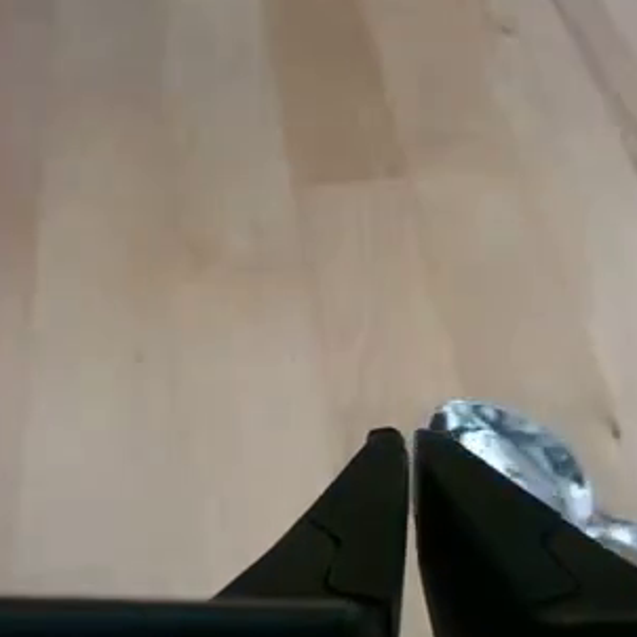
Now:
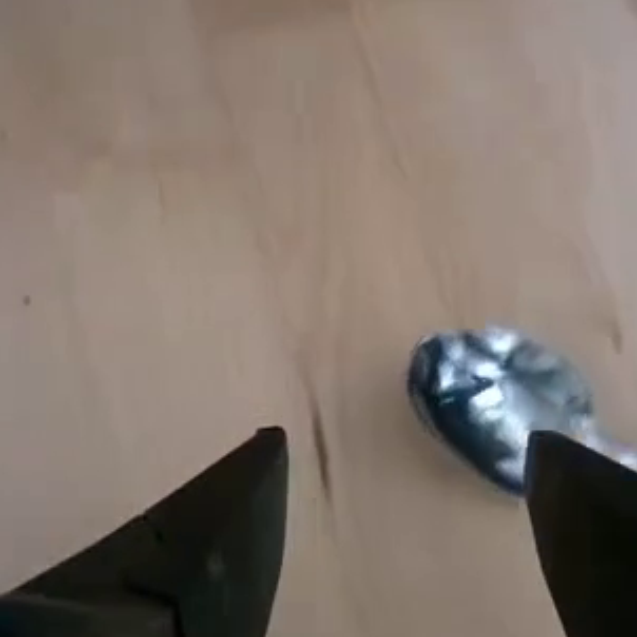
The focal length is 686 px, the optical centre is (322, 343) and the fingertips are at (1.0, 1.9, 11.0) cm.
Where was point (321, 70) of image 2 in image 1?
[382, 213]
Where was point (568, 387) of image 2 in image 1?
[545, 447]
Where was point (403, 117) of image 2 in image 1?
[443, 250]
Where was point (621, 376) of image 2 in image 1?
[619, 461]
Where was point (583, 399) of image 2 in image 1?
[572, 469]
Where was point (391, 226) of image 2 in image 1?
[425, 327]
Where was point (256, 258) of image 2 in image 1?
[315, 342]
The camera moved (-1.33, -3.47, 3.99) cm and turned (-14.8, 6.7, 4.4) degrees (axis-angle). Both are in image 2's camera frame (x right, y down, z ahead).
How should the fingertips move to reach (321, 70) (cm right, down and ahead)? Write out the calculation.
Same point in image 1: (382, 213)
Lens distortion: small
With the camera's turn undone = (382, 213) rotated by (14.8, -6.7, -4.4) degrees = (285, 14)
Shift in y = 14 − 70 = -56 px
Pixels from centre = 14 − 343 = -329 px
Depth = (focal length × move down − pixels from centre × move ahead) ÷ shift = (686 × (-3.47) − (-329) × 3.99) ÷ (-56) = (-2380.42 − (-1312.71)) ÷ (-56) = -1067.71 ÷ (-56) = 19.1 cm
Right of the camera = (x − centre x) × depth ÷ focal length = (321 − 322) × 19.1 ÷ 686 = 0.0 cm
Down from the camera = (y − centre y) × depth ÷ focal length = (70 − 343) × 19.1 ÷ 686 = -7.6 cm
From the fingertips = (right, down, depth) − fingertips = (0.0, -7.6, 19.1) − (1.0, 1.9, 11.0) = (-1.0, -9.5, 8.1) cm
Between the fingers? no
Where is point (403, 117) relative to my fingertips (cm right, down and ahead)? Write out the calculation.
Same point in image 1: (443, 250)
Lens distortion: small
With the camera's turn undone = (443, 250) rotated by (14.8, -6.7, -4.4) degrees = (352, 54)
Shift in y = 54 − 117 = -63 px
Pixels from centre = 54 − 343 = -289 px
Depth = (focal length × move down − pixels from centre × move ahead) ÷ shift = (686 × (-3.47) − (-289) × 3.99) ÷ (-63) = (-2380.42 − (-1153.11)) ÷ (-63) = -1227.31 ÷ (-63) = 19.5 cm
Right of the camera = (x − centre x) × depth ÷ focal length = (403 − 322) × 19.5 ÷ 686 = 2.3 cm
Down from the camera = (y − centre y) × depth ÷ focal length = (117 − 343) × 19.5 ÷ 686 = -6.4 cm
From the fingertips = (right, down, depth) − fingertips = (2.3, -6.4, 19.5) − (1.0, 1.9, 11.0) = (1.3, -8.3, 8.5) cm
Between the fingers? no
